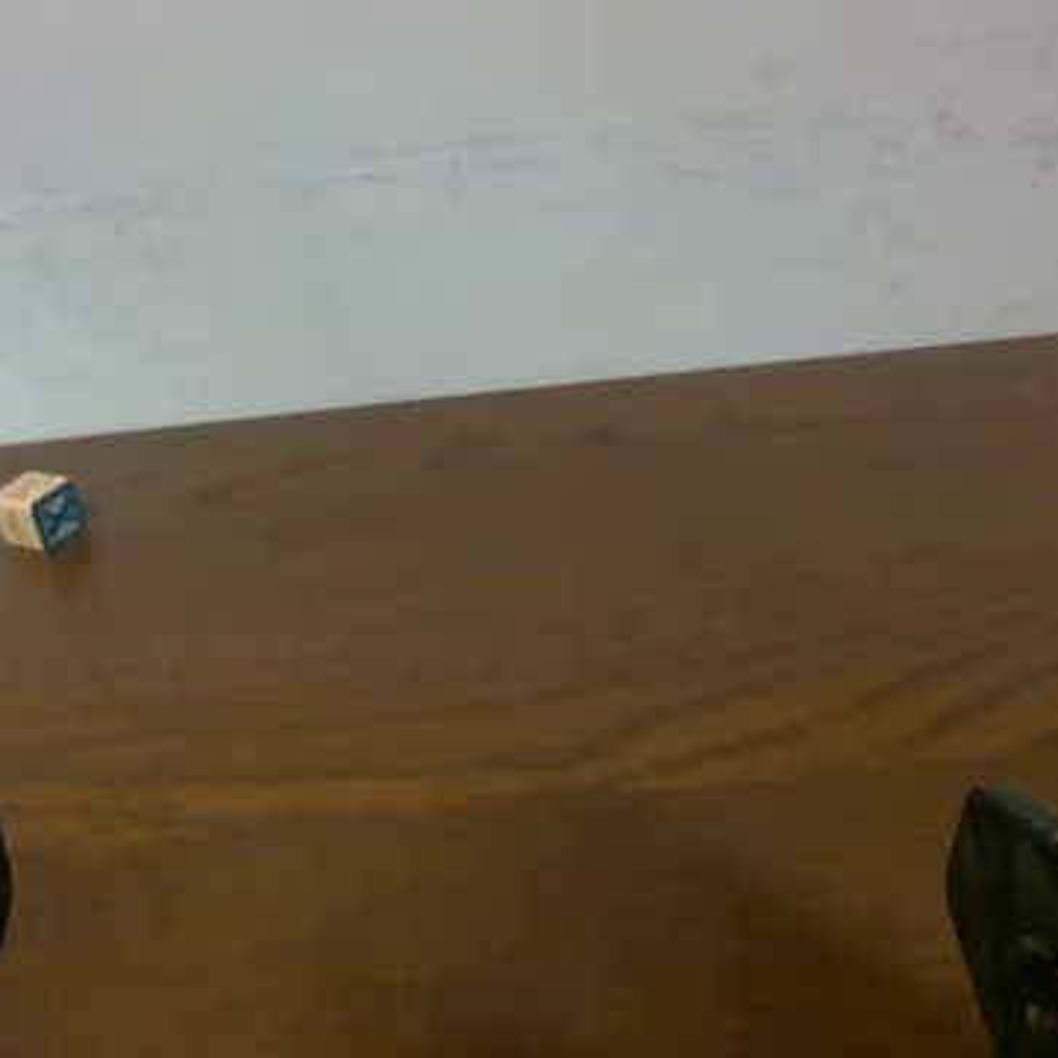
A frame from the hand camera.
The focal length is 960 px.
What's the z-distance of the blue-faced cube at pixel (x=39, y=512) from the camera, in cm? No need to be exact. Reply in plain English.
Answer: Looking through the camera, the blue-faced cube at pixel (x=39, y=512) is about 49 centimeters away.
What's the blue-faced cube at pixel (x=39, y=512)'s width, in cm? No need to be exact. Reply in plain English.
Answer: The span of the blue-faced cube at pixel (x=39, y=512) from edge to edge is 4 centimeters.
